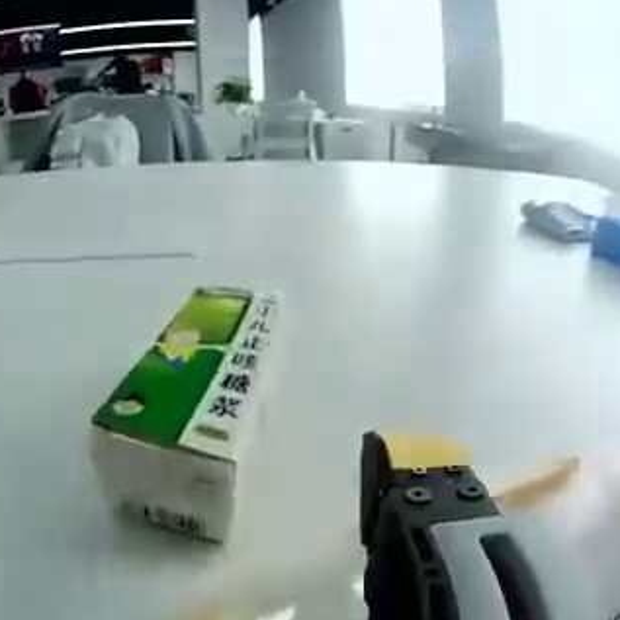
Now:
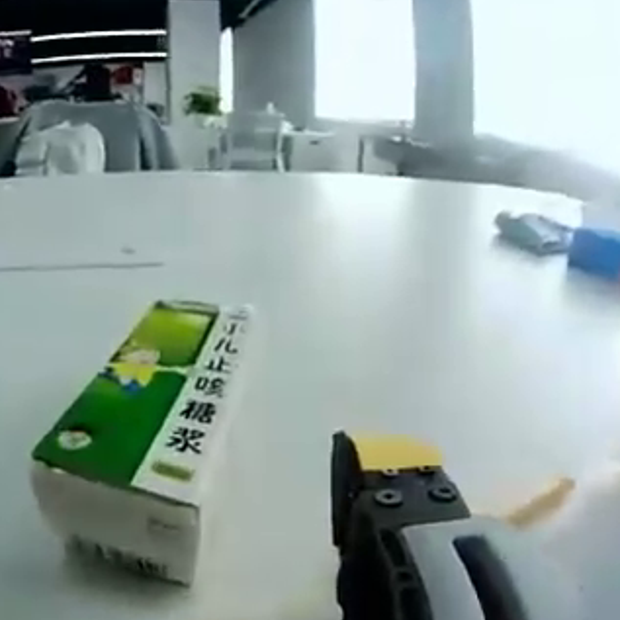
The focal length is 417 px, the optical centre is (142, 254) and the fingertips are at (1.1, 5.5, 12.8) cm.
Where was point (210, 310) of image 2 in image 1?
[244, 295]
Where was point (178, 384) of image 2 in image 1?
[217, 359]
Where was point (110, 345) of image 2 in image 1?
[154, 329]
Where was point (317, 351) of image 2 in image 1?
[346, 335]
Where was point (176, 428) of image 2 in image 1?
[216, 397]
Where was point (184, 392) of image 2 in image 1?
[223, 366]
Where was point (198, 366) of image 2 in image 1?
[234, 344]
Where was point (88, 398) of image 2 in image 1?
[138, 372]
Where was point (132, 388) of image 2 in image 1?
[177, 363]
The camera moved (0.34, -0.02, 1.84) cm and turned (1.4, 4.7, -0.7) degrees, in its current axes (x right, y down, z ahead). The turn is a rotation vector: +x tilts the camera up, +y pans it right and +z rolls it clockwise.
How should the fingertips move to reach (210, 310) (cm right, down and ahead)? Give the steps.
In image 1: (244, 295)
Lens distortion: small
Corrected for the turn = (244, 295) rotated by (-1.4, -4.7, 0.7) degrees = (208, 306)
Disparity in y = 306 - 310 = -4 px, too small to triangulate
Depth ≈ 19.1 cm
Right of the camera = (x - centre x) * depth / focal length = (210 - 142) * 19.1 / 417 = 3.1 cm
Down from the camera = (y - centre y) * depth / focal length = (310 - 254) * 19.1 / 417 = 2.6 cm
Offset = (right, down, depth) - fingertips = (3.1, 2.6, 19.1) - (1.1, 5.5, 12.8) = (2.0, -2.9, 6.3) cm
If I closed now, would that point be between the fingertips? no
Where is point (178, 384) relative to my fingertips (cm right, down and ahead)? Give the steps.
In image 1: (217, 359)
Lens distortion: small
Corrected for the turn = (217, 359) rotated by (-1.4, -4.7, 0.7) degrees = (181, 369)
Disparity in y = 369 - 384 = -15 px
Pixels from centre = 369 - 254 = 115 px
Depth = (focal length * move down - pixels from centre * move ahead) / disparity = (417 * (-0.02) - 115 * 1.84) / (-15) = (-8.34 - 211.6) / (-15) = -219.94 / (-15) = 14.7 cm
Right of the camera ≈ 1.3 cm
Down from the camera ≈ 4.8 cm
Offset = (right, down, depth) - fingertips = (1.3, 4.8, 14.7) - (1.1, 5.5, 12.8) = (0.2, -0.7, 1.9) cm
If I closed now, would that point be between the fingertips? no
